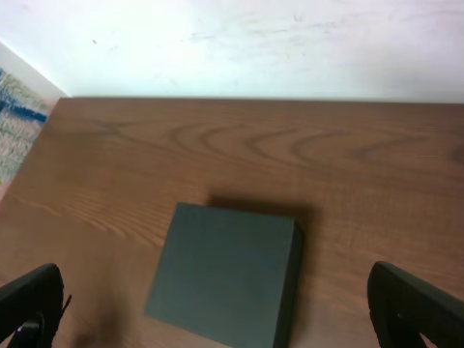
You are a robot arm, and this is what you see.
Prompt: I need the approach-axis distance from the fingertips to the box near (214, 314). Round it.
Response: That'd be 9 in.

